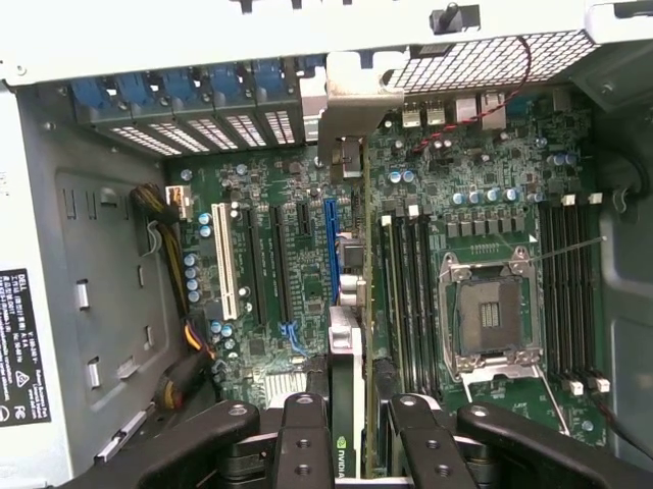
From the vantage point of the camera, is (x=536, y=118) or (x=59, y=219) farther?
(x=536, y=118)

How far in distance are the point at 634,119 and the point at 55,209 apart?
339 mm

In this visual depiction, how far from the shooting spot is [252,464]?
0.095 metres

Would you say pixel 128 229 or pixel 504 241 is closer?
pixel 128 229

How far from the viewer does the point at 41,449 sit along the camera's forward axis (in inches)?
6.48

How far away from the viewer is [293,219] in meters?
0.303

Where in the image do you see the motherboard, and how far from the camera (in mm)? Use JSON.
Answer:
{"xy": [286, 295], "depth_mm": 303}

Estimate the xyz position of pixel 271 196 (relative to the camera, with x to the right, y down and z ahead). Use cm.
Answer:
(-4.0, -4.0, 30.2)

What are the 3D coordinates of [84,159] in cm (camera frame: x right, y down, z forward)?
(-11.9, -4.4, 19.6)

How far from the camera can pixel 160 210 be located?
237 mm

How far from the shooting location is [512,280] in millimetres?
308

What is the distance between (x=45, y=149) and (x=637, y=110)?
13.16 inches

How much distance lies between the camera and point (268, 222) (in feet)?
0.994

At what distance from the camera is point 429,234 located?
302 mm

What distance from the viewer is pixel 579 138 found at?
304 mm

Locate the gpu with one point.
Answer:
(349, 336)

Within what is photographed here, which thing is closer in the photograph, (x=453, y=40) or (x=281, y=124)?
(x=453, y=40)

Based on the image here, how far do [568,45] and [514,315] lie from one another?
18.9 centimetres

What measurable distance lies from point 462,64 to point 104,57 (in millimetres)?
175
